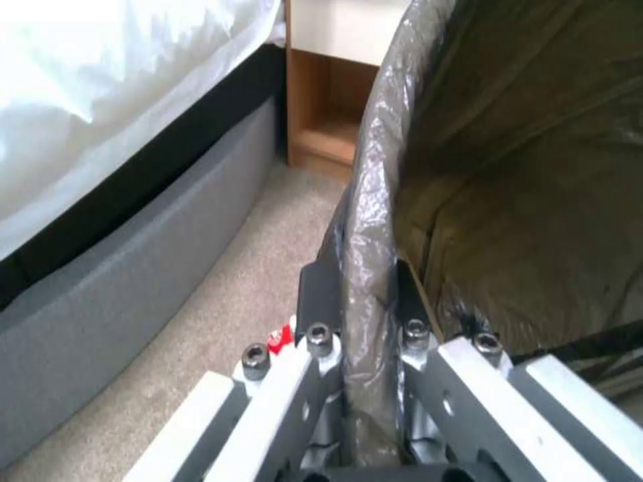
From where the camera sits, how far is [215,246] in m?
0.76

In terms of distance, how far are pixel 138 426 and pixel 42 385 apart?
143mm

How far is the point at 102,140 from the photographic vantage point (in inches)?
17.51

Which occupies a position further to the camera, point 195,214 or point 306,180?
point 306,180

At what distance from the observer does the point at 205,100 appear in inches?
25.18

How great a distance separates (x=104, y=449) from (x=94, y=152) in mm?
345

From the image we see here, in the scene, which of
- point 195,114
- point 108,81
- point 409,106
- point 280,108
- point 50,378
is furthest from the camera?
point 280,108

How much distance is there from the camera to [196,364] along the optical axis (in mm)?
618

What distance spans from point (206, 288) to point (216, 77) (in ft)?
1.11

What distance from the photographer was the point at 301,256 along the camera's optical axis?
2.660 feet

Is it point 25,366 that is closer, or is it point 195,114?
point 25,366

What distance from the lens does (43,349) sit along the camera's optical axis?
1.488 ft

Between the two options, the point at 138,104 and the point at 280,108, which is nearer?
the point at 138,104

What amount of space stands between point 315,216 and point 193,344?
16.14 inches

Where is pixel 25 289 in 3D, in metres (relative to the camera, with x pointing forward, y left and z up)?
(0.431, 0.389, -0.045)

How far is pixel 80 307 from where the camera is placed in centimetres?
48.3

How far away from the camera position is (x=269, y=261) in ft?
2.60

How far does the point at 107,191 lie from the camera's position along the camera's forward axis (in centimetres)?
49.2

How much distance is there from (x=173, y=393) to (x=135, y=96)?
376 mm

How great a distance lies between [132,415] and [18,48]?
42.7 centimetres

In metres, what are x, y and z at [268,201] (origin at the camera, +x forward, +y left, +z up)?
(0.940, 0.143, 0.091)

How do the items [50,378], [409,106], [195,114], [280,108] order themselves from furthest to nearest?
[280,108]
[195,114]
[50,378]
[409,106]

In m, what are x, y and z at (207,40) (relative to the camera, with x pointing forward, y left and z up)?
(0.559, 0.190, 0.262)
